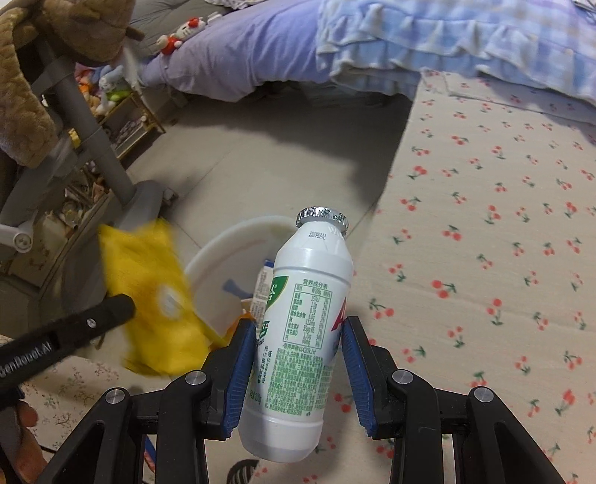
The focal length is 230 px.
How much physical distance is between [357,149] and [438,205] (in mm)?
592

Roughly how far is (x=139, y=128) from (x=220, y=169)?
831mm

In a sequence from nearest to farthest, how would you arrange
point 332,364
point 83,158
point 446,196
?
point 332,364, point 446,196, point 83,158

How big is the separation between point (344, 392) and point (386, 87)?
0.457 metres

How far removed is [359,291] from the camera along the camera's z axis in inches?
7.57

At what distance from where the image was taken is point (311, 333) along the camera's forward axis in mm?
99

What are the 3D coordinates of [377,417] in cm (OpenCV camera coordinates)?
(2.3, 5.1, 6.0)

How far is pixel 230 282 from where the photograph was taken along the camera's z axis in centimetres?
32.3

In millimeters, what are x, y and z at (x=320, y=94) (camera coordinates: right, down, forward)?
(80, -517, 800)

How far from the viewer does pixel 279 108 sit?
41.72 inches

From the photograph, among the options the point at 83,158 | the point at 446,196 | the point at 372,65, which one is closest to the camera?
the point at 446,196

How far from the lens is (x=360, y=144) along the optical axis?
0.744 m

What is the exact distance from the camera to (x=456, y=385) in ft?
0.421

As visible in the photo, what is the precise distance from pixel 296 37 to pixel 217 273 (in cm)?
56.0

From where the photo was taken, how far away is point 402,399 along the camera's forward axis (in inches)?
2.51

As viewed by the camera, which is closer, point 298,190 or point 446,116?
point 446,116

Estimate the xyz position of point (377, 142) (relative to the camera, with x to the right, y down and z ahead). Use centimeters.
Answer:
(24.2, -30.4, 72.4)

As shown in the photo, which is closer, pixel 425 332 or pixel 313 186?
pixel 425 332

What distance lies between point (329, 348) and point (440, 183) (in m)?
0.195

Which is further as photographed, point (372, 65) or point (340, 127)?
point (340, 127)

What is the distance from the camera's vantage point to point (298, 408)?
0.092m

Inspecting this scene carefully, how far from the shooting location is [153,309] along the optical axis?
16.6 cm

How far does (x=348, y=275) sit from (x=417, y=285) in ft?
0.316
